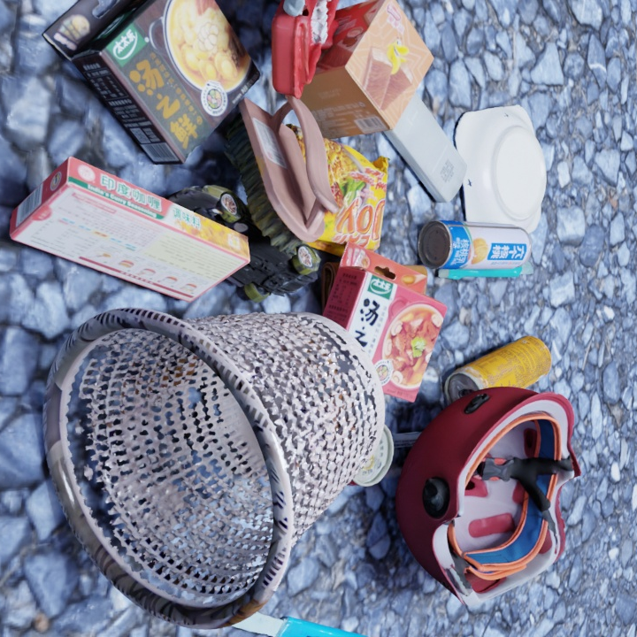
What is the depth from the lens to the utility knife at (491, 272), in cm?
97.2
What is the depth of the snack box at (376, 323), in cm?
77.9
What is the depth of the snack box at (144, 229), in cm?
60.5
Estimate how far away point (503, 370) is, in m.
0.937
